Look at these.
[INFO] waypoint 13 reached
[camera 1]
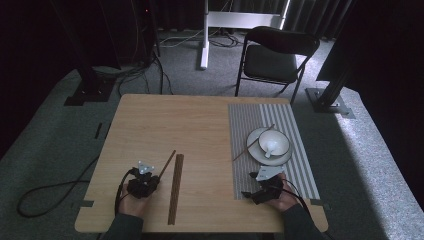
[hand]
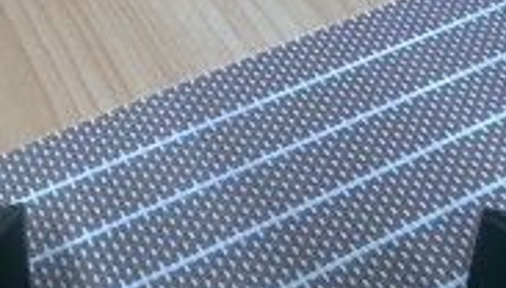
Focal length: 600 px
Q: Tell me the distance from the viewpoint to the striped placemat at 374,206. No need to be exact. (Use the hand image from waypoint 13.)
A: 12 centimeters
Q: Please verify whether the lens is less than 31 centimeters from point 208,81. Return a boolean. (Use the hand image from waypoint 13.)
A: true
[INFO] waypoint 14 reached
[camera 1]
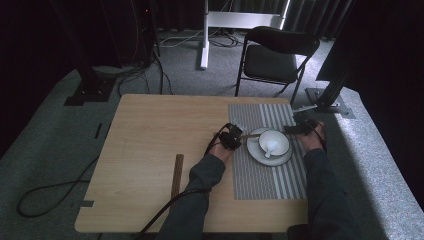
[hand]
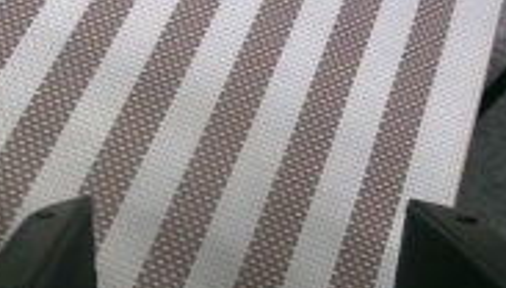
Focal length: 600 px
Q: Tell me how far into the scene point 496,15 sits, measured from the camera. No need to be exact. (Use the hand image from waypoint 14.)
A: 21 centimeters
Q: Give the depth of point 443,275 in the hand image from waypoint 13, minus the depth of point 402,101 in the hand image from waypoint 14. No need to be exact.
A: -8 centimeters
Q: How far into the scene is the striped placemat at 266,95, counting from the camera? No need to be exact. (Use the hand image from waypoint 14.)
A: 17 centimeters
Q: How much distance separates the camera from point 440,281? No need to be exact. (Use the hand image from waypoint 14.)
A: 9 centimeters
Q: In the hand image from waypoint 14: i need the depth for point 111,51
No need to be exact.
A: 17 centimeters
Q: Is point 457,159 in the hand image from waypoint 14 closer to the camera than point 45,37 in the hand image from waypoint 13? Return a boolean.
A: false
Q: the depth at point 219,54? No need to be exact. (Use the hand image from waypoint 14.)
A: 18 centimeters
